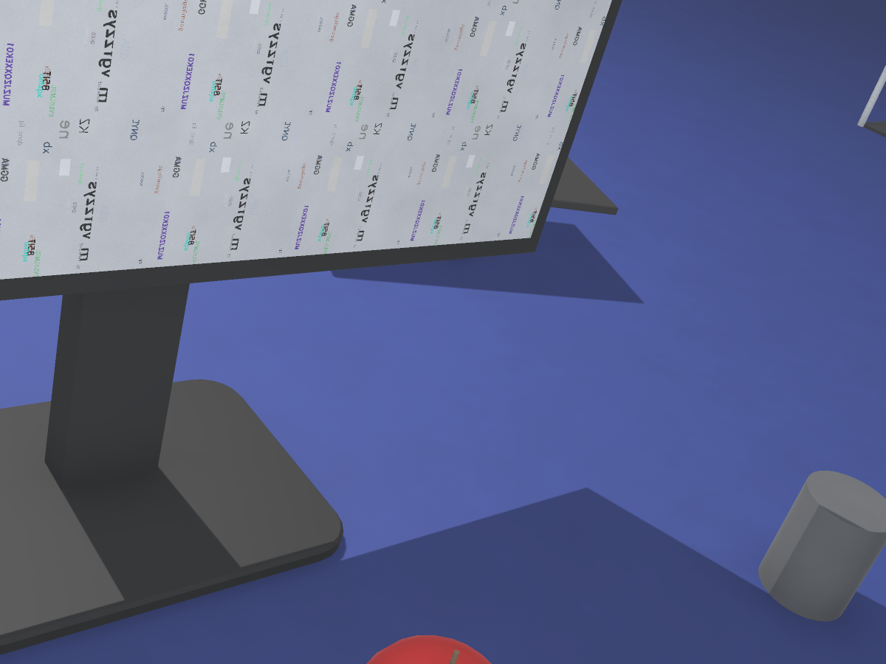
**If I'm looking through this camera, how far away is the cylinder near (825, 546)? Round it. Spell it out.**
sixty-four centimetres

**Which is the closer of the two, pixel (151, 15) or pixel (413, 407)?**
pixel (151, 15)

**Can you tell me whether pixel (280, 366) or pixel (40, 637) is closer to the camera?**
pixel (40, 637)

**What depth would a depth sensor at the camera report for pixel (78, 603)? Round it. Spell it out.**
fifty-one centimetres

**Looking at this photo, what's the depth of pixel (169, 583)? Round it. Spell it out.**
fifty-three centimetres

